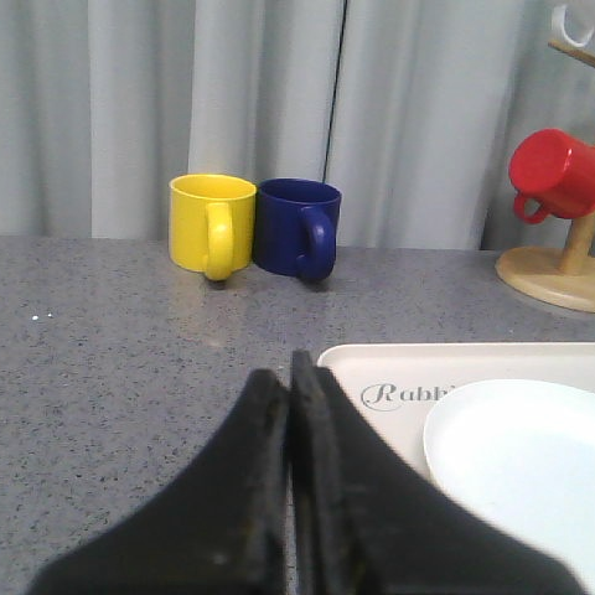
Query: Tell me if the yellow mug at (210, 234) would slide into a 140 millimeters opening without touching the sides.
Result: Yep
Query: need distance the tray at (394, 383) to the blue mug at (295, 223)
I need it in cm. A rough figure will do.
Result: 20
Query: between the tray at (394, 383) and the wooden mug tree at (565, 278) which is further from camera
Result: wooden mug tree
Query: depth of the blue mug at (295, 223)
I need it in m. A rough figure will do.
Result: 0.60
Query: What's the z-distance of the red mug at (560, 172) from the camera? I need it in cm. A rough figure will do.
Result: 55
